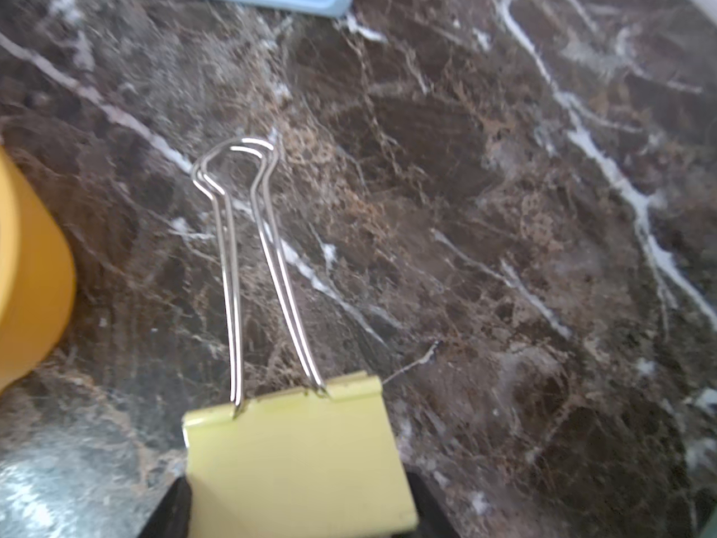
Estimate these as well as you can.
Prompt: How far are pixel (x=151, y=387) and pixel (x=308, y=180) from each other?
(A) 11.5 centimetres
(B) 23.1 centimetres
Response: (A)

Prompt: Say which is nearer to the lens: pixel (x=253, y=333) or pixel (x=566, y=146).
(A) pixel (x=566, y=146)
(B) pixel (x=253, y=333)
Response: (B)

Prompt: Pixel (x=308, y=180) is how far from the camera?
(A) 85.8 centimetres
(B) 18.6 centimetres
(C) 39.9 centimetres
(D) 8.6 centimetres
Response: (B)

